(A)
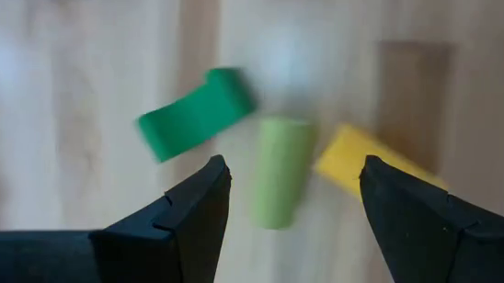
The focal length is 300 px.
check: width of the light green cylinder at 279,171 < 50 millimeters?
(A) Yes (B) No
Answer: (A)
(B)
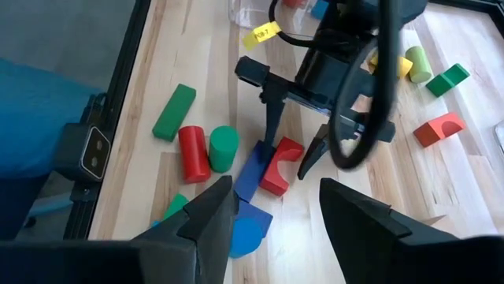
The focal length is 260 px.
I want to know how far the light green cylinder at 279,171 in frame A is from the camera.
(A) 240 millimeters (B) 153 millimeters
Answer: (B)
